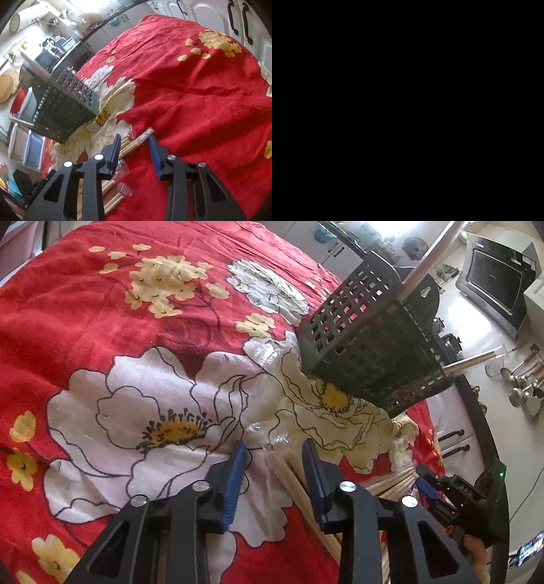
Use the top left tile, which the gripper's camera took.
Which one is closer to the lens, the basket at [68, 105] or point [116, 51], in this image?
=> the basket at [68, 105]
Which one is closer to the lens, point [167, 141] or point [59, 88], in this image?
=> point [167, 141]
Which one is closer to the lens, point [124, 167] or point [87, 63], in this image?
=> point [124, 167]
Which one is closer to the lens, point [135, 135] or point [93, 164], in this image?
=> point [93, 164]
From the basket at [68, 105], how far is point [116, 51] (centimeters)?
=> 24 centimeters
